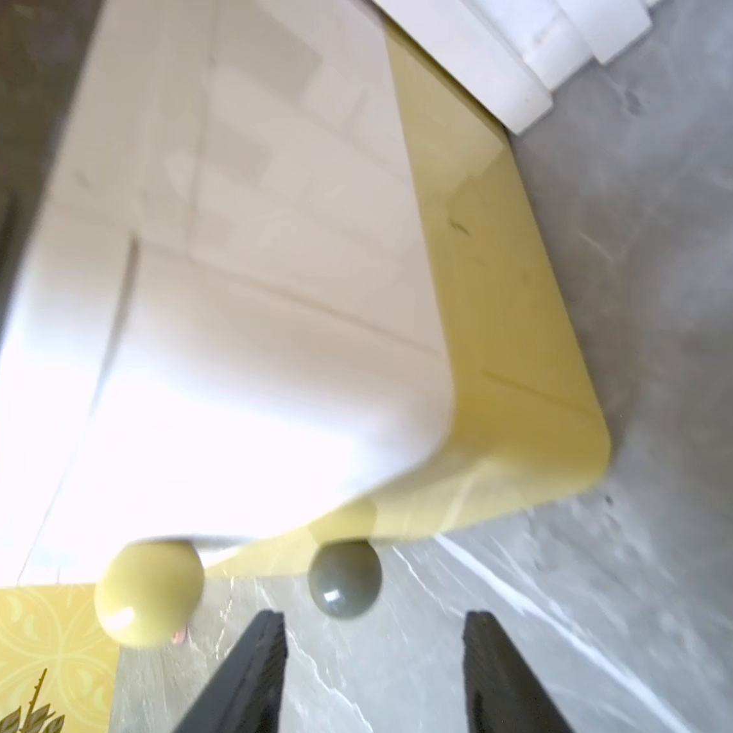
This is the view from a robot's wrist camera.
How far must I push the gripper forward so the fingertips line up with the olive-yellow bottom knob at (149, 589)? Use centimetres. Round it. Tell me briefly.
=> 2 cm.
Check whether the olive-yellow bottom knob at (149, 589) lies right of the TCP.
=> No
